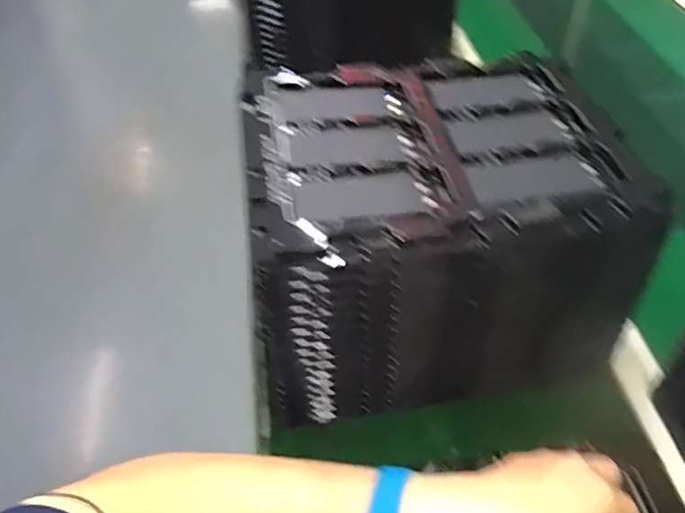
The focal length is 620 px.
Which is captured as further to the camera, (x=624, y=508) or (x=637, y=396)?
(x=637, y=396)

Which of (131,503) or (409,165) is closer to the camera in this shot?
(131,503)

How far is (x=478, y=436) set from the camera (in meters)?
0.469

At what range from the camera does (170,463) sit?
1.255 ft

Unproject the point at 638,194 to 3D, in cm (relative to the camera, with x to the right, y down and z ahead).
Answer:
(19.5, -4.1, 39.7)

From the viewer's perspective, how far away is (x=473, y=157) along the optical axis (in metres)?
0.432

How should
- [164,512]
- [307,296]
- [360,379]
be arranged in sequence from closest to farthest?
[164,512] → [307,296] → [360,379]

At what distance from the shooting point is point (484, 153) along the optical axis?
435mm

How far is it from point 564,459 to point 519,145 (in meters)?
0.216

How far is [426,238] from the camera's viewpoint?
0.375 metres

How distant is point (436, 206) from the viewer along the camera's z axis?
404mm

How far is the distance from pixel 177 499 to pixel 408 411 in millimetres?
197

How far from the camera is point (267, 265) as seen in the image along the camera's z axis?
0.367m

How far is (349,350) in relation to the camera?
44.1cm

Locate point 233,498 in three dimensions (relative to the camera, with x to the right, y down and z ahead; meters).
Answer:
(-0.061, 0.136, 0.345)

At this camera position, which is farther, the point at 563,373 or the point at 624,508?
the point at 563,373

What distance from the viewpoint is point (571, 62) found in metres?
1.396

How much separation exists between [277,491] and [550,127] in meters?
0.317

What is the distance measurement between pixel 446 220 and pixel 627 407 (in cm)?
22.3

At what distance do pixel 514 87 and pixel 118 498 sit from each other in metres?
0.410

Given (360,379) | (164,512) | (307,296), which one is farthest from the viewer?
(360,379)

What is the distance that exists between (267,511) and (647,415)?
0.302 metres

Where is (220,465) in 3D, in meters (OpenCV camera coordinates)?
(-0.073, 0.126, 0.373)
